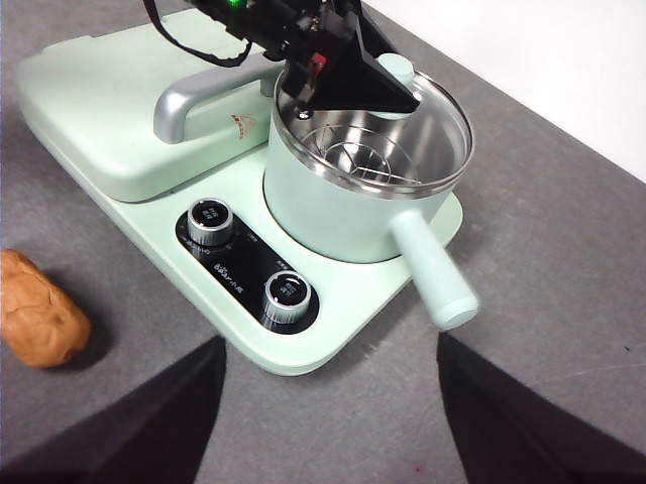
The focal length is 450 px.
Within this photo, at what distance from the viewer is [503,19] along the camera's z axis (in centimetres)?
66.4

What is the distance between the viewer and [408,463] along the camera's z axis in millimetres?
344

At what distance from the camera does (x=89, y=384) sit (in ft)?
1.071

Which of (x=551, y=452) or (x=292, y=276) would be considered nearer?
(x=551, y=452)

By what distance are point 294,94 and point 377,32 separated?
0.087m

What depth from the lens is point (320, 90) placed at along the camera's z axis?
325 mm

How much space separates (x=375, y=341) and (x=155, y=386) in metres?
0.321

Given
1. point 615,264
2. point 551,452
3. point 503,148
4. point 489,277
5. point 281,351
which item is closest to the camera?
point 551,452

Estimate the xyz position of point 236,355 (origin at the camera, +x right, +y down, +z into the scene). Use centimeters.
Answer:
(-7.5, 9.2, 36.3)

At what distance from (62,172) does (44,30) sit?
0.244 metres

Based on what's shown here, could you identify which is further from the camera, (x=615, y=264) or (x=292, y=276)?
(x=615, y=264)

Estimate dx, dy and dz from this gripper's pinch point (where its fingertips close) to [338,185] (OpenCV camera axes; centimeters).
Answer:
(0.4, -6.8, 18.8)

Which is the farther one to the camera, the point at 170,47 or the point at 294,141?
the point at 170,47

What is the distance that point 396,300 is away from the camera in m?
0.430

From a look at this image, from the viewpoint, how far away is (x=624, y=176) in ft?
2.097

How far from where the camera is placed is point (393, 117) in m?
0.345

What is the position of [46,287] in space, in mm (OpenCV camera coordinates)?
(-194, 33, 313)

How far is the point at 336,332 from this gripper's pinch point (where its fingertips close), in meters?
0.213

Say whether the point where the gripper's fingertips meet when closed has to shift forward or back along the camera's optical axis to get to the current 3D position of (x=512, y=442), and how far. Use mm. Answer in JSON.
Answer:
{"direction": "back", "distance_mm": 42}

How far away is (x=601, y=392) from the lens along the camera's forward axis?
0.418m

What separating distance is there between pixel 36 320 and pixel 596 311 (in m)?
0.502

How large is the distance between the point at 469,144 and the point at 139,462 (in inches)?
12.79

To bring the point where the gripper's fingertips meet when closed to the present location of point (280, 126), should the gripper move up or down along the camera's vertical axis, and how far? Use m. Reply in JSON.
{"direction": "up", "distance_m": 0.111}

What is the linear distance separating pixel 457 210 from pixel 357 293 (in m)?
0.150

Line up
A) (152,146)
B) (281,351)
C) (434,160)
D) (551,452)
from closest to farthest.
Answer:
(551,452) < (281,351) < (152,146) < (434,160)

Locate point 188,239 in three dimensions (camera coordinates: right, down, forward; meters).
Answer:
(-0.109, -0.001, 0.348)

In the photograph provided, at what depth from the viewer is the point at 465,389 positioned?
0.100 m
